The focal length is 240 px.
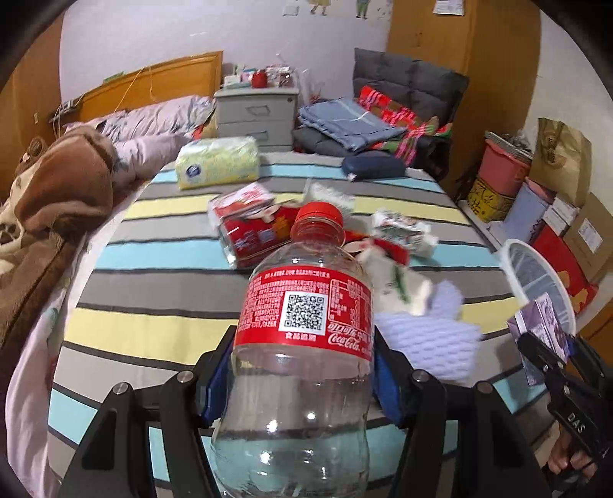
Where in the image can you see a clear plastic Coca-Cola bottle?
(307, 345)

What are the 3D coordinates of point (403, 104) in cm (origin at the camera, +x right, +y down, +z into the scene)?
(37.3, -61.9, 66.8)

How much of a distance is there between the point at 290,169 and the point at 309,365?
0.378m

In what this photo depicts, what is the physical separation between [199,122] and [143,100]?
605mm

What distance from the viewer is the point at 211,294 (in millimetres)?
208

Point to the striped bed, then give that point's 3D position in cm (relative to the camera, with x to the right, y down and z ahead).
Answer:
[153, 276], at (-16.0, 0.9, 21.3)

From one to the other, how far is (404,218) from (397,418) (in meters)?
0.269

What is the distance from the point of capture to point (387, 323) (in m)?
0.149

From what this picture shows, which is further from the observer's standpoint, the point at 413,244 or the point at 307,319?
the point at 413,244

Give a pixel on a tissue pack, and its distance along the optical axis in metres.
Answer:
(218, 163), 0.310 metres

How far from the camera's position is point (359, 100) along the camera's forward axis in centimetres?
75.3

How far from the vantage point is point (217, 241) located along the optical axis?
25.5 cm

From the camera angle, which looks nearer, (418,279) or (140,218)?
(418,279)

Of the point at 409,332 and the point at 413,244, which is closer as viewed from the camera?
the point at 409,332

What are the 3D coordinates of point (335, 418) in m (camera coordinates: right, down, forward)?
(0.010, 0.049, 0.065)

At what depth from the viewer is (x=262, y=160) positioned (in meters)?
0.402

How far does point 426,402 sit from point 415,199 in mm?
382

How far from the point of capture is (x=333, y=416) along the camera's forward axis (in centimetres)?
6.5

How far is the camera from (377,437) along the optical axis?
5.31 inches

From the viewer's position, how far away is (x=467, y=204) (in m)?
0.955
